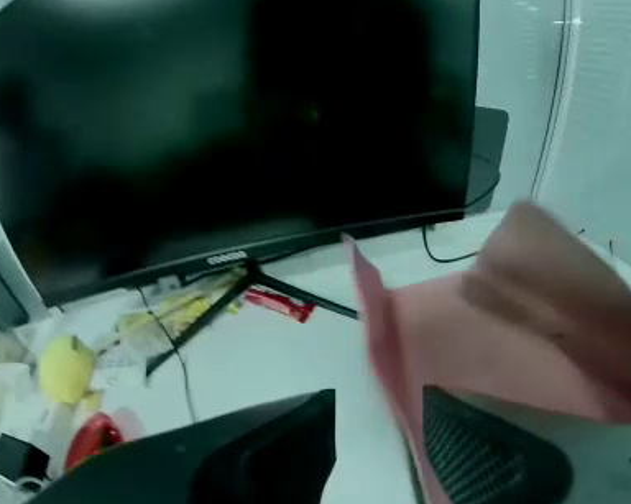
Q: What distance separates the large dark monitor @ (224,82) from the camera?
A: About 10.0 in.
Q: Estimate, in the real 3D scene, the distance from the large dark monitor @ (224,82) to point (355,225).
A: About 9.6 in.
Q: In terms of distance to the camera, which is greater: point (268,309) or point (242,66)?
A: Point (268,309).
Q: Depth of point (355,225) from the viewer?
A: About 14.0 in.
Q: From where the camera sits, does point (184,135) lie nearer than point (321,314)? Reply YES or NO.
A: YES.
